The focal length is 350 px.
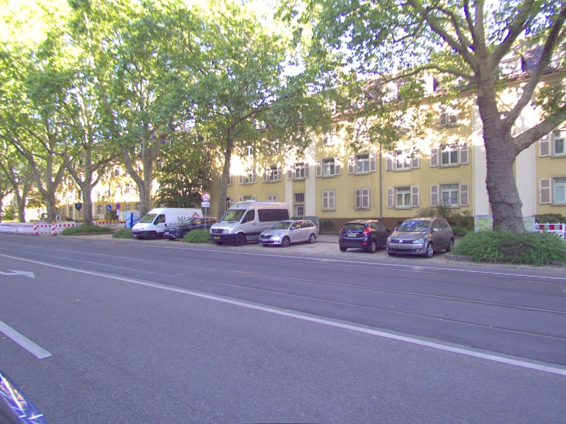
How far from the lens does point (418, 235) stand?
13904mm

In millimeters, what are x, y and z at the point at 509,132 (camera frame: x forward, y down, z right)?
(13548, -2990, 8760)

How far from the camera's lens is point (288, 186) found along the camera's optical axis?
34.7m

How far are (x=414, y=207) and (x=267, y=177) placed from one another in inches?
611

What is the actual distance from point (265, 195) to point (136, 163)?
2527 cm

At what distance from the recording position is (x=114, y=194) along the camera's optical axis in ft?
184

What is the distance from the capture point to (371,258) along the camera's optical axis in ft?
47.5

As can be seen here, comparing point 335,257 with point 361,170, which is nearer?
point 335,257

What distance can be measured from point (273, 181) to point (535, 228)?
24.8m

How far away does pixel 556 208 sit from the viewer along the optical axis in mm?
21717

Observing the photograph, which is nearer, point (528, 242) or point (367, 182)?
point (528, 242)

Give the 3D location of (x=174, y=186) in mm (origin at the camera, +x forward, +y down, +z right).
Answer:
(41903, -2965, -12762)

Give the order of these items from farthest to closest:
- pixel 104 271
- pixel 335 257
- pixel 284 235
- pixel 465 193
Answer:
1. pixel 465 193
2. pixel 284 235
3. pixel 335 257
4. pixel 104 271

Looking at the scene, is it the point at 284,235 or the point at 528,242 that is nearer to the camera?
the point at 528,242

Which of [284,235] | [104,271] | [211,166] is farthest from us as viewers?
[211,166]

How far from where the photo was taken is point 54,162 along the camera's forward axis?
48181 mm

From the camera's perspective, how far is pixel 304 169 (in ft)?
110

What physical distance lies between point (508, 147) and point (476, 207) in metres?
12.1

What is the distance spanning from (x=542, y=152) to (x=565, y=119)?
10965 millimetres

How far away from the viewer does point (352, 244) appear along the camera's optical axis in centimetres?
1588

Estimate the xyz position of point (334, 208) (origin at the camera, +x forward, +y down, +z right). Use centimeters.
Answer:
(3156, -26, 465)

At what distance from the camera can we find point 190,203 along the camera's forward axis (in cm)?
4013

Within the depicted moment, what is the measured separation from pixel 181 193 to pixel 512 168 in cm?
3487
